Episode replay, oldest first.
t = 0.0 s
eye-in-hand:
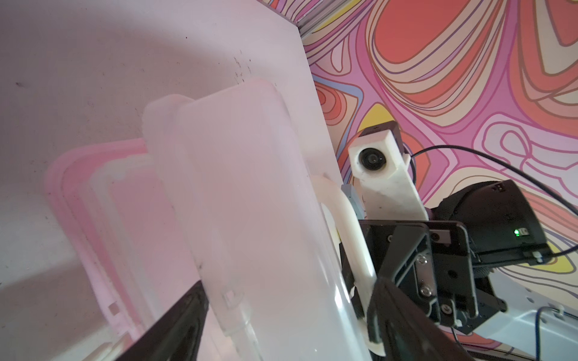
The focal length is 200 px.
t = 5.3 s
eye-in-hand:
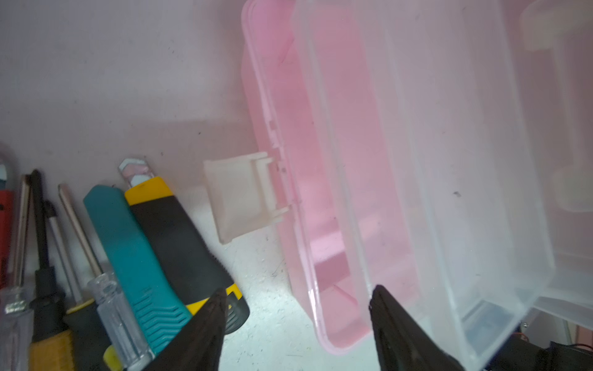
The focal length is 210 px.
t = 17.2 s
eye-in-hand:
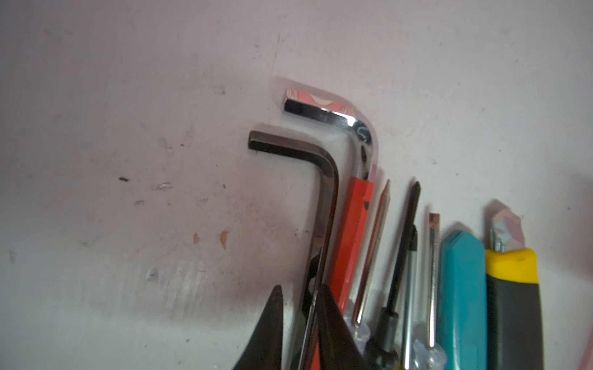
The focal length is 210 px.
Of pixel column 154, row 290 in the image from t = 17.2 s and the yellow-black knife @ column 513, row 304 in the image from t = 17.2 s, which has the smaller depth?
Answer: pixel column 154, row 290 in the image from t = 17.2 s
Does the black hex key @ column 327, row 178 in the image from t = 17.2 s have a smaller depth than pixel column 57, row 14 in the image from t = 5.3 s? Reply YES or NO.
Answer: YES
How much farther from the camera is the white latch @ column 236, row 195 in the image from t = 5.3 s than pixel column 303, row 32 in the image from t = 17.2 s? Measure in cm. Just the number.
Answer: 4.0
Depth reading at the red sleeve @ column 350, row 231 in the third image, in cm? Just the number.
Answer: 10.0
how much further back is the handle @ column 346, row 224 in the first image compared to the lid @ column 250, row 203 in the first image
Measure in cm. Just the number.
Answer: 3.3
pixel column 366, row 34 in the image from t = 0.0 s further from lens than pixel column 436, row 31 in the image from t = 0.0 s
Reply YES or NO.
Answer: YES
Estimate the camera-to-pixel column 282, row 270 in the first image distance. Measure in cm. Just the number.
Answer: 9.2
